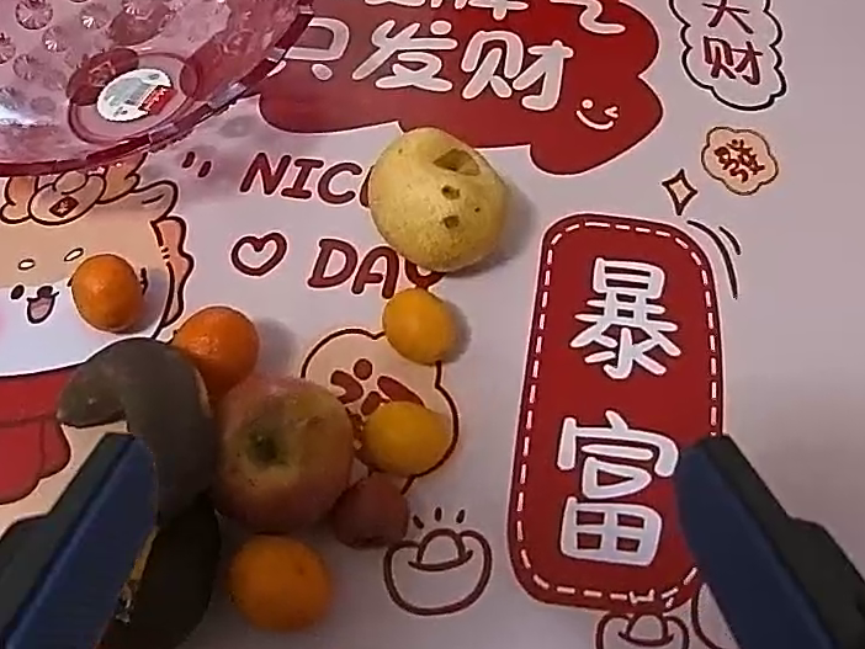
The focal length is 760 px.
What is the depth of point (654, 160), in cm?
43.2
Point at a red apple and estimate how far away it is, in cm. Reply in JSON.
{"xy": [285, 430], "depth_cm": 27.9}
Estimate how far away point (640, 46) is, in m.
0.501
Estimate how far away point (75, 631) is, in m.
0.081
